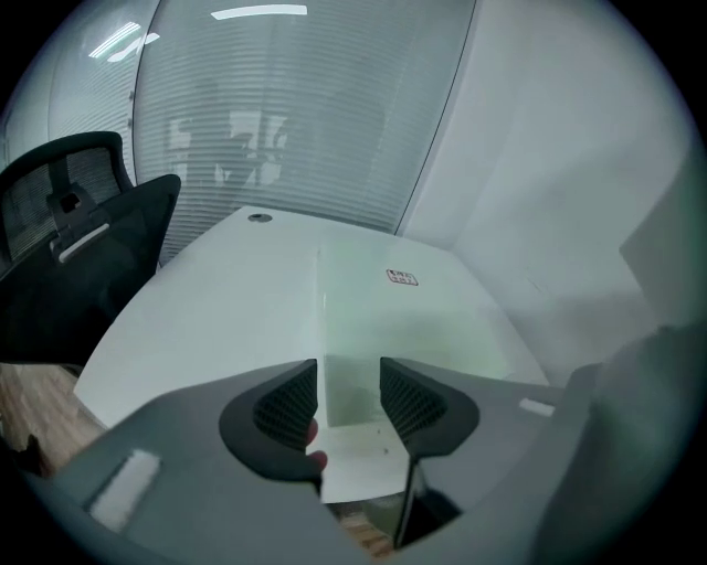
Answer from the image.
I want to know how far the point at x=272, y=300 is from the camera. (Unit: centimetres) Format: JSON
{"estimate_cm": 23.1}

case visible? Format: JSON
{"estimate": false}

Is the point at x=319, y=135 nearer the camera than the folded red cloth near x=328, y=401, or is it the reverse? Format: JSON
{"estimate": null}

